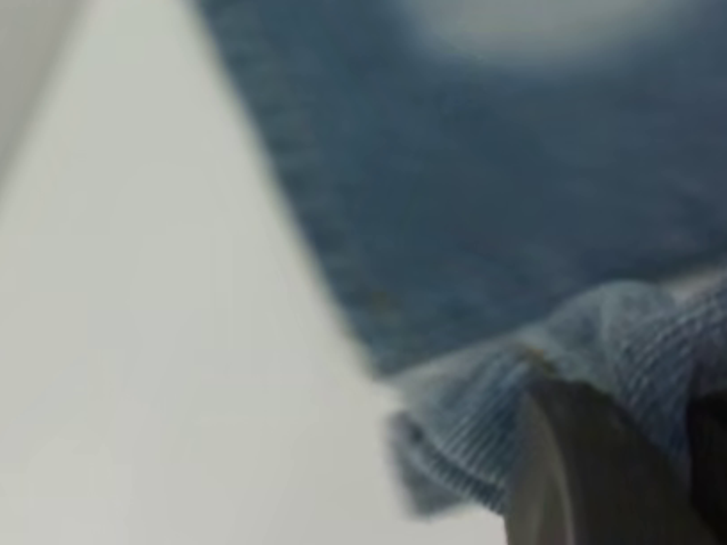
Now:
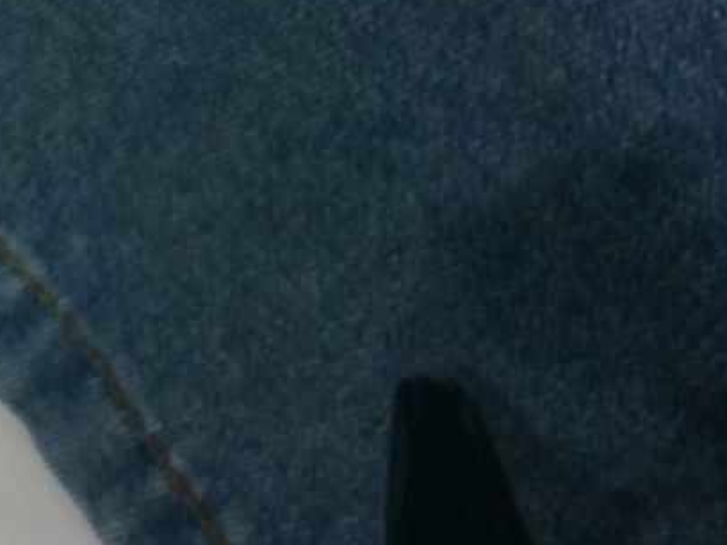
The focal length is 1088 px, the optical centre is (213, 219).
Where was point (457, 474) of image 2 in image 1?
on the gripper
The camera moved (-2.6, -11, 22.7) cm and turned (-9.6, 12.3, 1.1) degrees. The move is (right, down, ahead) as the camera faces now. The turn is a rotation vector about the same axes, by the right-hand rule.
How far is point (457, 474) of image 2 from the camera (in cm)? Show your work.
In image 1: it moves with the camera, so can't triangulate
Depth ≈ 10.2 cm
